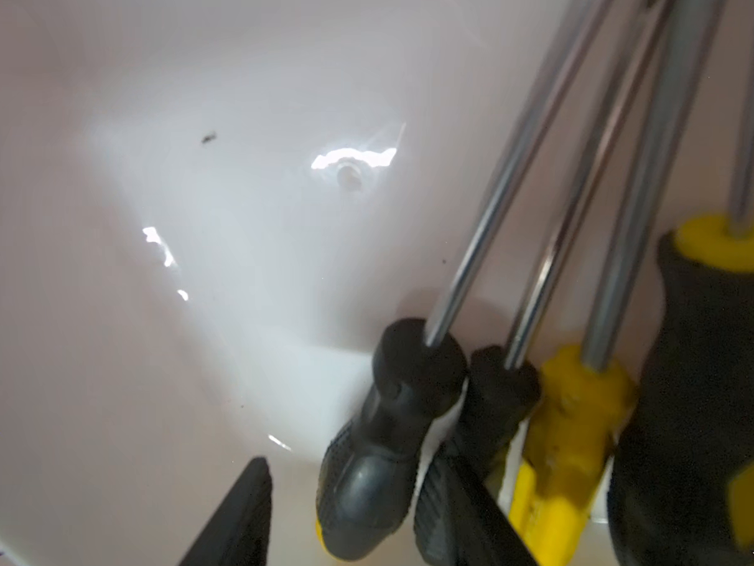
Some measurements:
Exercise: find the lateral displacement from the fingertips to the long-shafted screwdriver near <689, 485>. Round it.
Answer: right: 2 inches
